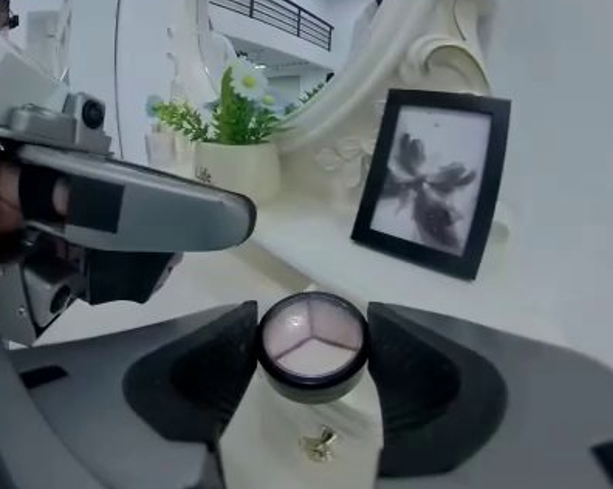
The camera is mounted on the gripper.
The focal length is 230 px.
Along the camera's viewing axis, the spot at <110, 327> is twenty-two centimetres out.
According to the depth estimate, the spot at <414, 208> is nineteen centimetres from the camera.
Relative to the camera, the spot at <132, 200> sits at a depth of eight centimetres.
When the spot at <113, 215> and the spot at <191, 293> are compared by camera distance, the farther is the spot at <191, 293>.
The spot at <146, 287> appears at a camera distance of thirteen centimetres.
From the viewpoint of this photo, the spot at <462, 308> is sixteen centimetres away.
